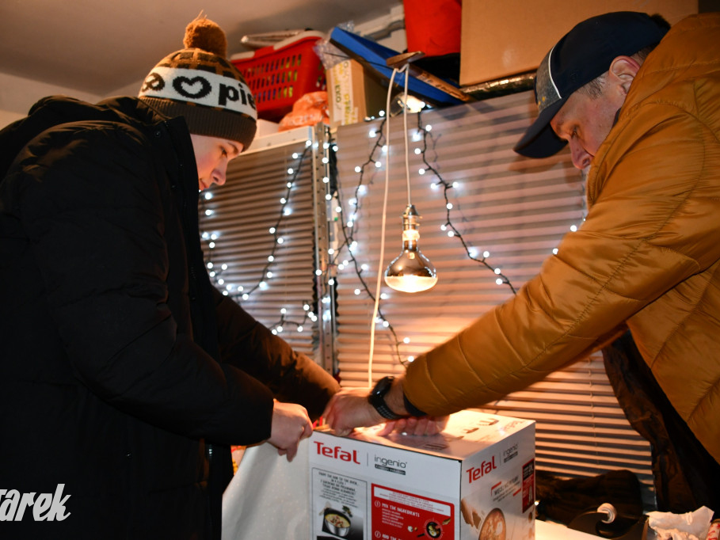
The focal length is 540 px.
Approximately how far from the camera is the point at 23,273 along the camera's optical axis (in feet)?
3.25

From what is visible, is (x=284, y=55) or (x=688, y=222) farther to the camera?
(x=284, y=55)

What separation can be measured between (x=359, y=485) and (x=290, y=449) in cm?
20

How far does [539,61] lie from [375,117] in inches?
32.8

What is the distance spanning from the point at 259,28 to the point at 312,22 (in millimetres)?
295

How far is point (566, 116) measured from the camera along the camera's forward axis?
4.06ft

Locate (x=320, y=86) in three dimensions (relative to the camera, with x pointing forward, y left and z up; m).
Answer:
(2.74, 0.20, 0.93)

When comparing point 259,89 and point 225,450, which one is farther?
point 259,89

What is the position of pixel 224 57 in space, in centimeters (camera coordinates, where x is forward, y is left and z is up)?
(161, 40, 63)

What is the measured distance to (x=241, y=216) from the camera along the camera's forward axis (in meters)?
2.88

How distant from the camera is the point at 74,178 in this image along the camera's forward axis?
943mm

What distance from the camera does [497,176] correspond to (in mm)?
2098

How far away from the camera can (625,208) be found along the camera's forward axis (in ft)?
2.91

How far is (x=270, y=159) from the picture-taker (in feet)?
8.99

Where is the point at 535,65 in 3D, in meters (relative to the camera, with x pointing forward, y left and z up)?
(1.80, -0.58, 0.68)

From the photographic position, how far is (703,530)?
1.35 metres

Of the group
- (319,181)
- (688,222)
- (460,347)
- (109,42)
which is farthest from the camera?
(109,42)

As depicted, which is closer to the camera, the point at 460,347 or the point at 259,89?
the point at 460,347

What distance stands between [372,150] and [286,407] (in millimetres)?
1431

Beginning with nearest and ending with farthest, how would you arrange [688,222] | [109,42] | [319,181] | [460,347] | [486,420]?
1. [688,222]
2. [460,347]
3. [486,420]
4. [319,181]
5. [109,42]

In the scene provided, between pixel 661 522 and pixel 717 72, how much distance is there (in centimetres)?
113

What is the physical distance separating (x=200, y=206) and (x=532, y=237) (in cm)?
186

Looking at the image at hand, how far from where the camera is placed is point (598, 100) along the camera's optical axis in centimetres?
118
